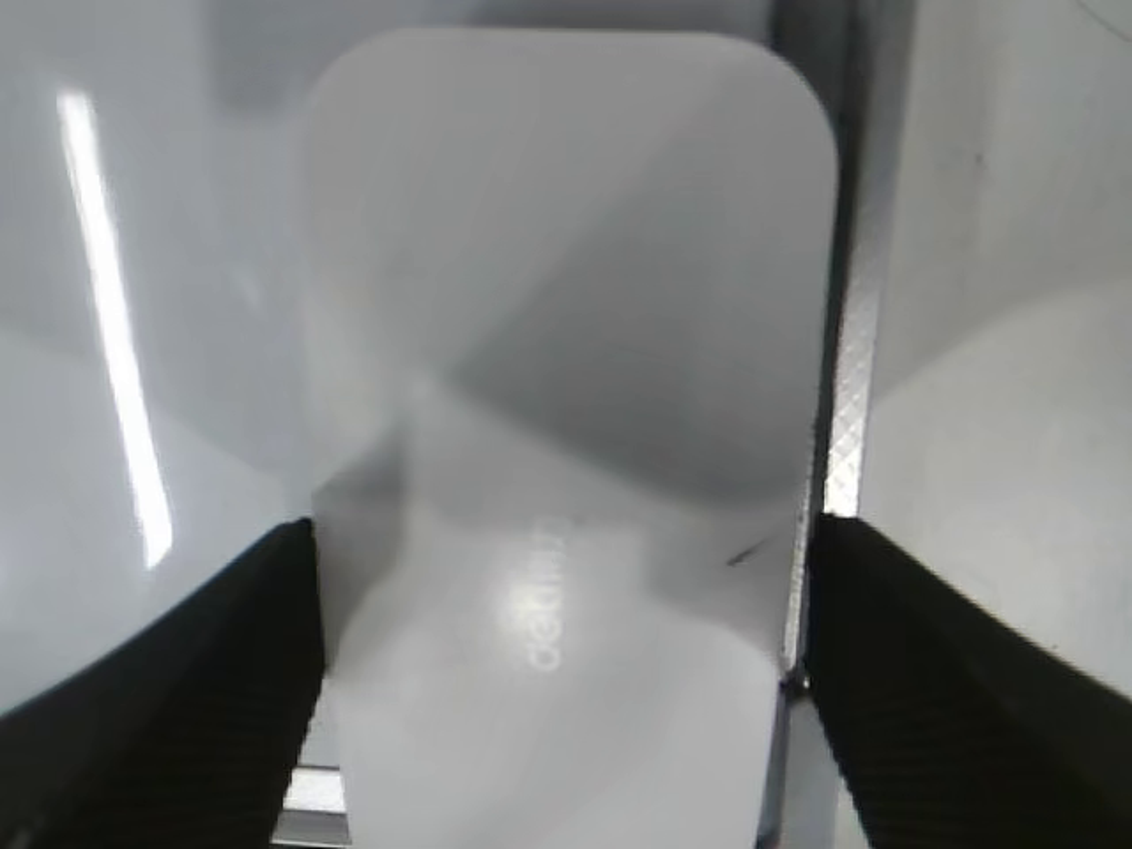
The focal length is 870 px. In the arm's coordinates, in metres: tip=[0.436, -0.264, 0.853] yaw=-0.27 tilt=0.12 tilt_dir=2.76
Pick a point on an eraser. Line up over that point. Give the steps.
Eraser: at (566, 319)
Going straight down, the gripper lands at: (561, 574)
Error right in the image ≈ 0.001 m
Error up in the image ≈ 0.040 m
Image right, in the arm's axes = (cos(yaw), sin(yaw)) = (cos(-0.27), sin(-0.27)) = (0.964, -0.267)
Image up, in the arm's axes = (-sin(yaw), cos(yaw)) = (0.267, 0.964)
Move = error right * image right + error up * image up = 0.001 * (0.964, -0.267) + 0.040 * (0.267, 0.964) = (0.012, 0.038) m
New position = tip + move = (0.436, -0.264) + (0.012, 0.038) = (0.448, -0.226) m
Distance to move = sqrt(0.012^2 + 0.038^2) = 0.040 m
Lined up to begin with (within 0.02 m)? 0.040 >= 0.02, so no
